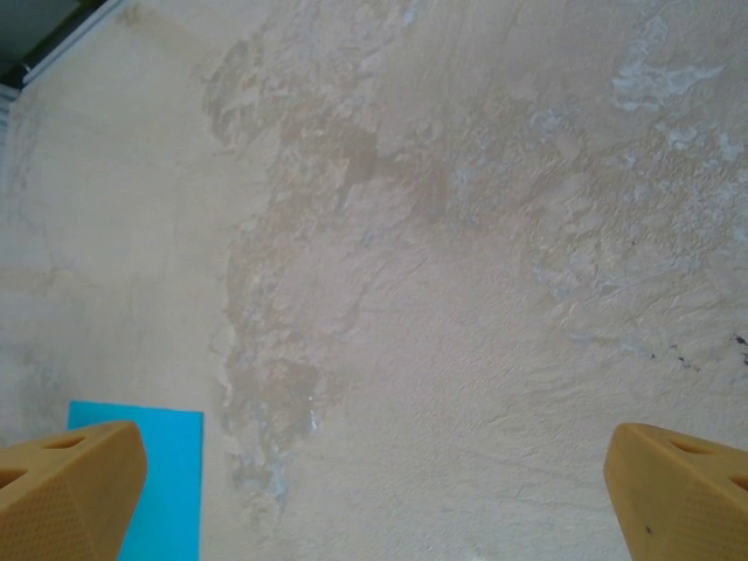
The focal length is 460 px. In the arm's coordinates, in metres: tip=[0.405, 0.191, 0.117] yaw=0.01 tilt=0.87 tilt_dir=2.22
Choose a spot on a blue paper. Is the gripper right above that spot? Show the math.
Blue paper: at (165, 526)
Where the gripper would land: (530, 409)
Error right in the picture ≈ -0.245 m
Error up in the picture ≈ -0.088 m
Picture right, in the arm's axes = (cos(yaw), sin(yaw)) = (cos(0.01), sin(0.01)) = (1.000, 0.010)
Picture up, in the arm's axes = (-sin(yaw), cos(yaw)) = (-0.010, 1.000)
Move = error right × picture right + error up × picture up = -0.245 × (1.000, 0.010) + (-0.088) × (-0.010, 1.000) = (-0.244, -0.090) m
Target = tip + move = (0.405, 0.191) + (-0.244, -0.090) = (0.161, 0.101) m
Length of the move = √((-0.244)² + (-0.090)²) = 0.260 m
Lined up (within 0.02 m)? 0.260 ≥ 0.02, so no
